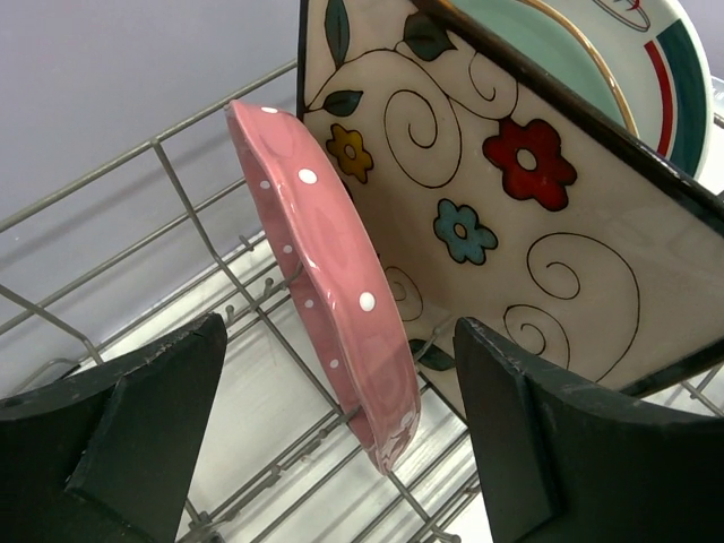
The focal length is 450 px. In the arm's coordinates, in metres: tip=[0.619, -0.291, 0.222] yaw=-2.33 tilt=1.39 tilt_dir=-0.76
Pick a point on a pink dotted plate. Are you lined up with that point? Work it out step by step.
Pink dotted plate: at (320, 243)
Spot straight below the gripper: (337, 325)
Gap right in the image ≈ -0.006 m
Gap up in the image ≈ 0.021 m
Image right, in the arm's axes = (cos(yaw), sin(yaw)) = (cos(-2.33), sin(-2.33)) = (-0.688, -0.725)
Image up, in the arm's axes = (-sin(yaw), cos(yaw)) = (0.725, -0.688)
Move = gap right × image right + gap up × image up = -0.006 × (-0.688, -0.725) + 0.021 × (0.725, -0.688) = (0.019, -0.010) m
Goal = tip + move = (0.619, -0.291) + (0.019, -0.010) = (0.638, -0.301) m
Distance to move = √(0.019² + (-0.010)²) = 0.021 m
Lined up (within 0.02 m)? 0.021 ≥ 0.02, so no
